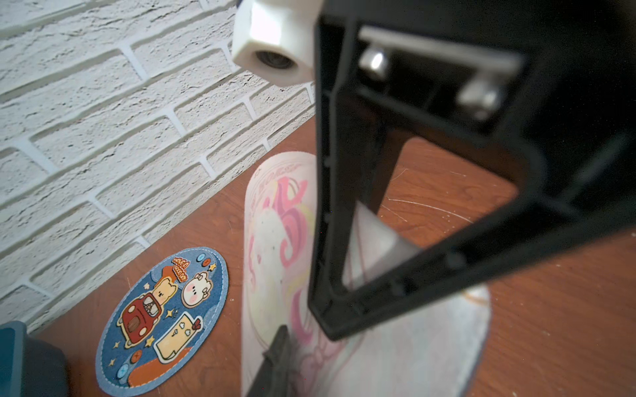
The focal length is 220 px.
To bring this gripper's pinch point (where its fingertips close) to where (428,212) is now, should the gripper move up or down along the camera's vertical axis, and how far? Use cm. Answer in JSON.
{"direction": "up", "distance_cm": 3.9}

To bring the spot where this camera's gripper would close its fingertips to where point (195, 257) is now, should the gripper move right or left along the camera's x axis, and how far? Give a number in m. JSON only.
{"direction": "left", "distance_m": 0.185}

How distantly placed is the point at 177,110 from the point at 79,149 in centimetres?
14.5

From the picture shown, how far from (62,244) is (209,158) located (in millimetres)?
251

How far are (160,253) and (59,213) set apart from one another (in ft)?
0.467

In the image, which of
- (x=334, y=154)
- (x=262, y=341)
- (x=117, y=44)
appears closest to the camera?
(x=334, y=154)

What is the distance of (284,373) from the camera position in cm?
7.4

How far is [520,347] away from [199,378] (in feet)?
0.956

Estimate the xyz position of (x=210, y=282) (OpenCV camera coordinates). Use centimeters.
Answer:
(-14.2, 10.2, 30.7)

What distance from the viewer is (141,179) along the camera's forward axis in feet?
1.260

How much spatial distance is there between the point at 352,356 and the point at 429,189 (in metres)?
0.275

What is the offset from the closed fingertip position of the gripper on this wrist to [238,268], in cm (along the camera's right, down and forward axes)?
(-10.4, 3.5, 21.5)

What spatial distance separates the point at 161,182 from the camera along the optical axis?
0.405 metres

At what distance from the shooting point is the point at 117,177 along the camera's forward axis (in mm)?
362

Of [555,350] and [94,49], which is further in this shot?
[94,49]

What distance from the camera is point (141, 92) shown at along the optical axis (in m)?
0.352

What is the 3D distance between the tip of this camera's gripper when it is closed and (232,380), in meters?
0.185

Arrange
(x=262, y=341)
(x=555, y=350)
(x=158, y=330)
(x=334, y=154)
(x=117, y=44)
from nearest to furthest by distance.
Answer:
(x=334, y=154) < (x=262, y=341) < (x=555, y=350) < (x=158, y=330) < (x=117, y=44)

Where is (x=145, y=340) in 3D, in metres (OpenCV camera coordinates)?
(-0.210, 0.160, 0.276)

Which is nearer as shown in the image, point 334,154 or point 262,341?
point 334,154

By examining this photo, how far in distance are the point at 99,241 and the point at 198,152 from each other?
211mm

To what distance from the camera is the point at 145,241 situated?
1.350ft

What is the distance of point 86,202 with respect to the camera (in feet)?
1.133

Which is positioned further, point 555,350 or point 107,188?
point 107,188

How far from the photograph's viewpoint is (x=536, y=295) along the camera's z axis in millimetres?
192

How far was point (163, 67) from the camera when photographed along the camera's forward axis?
1.185 feet

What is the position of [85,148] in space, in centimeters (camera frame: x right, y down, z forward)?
(-33.6, -7.6, 32.8)
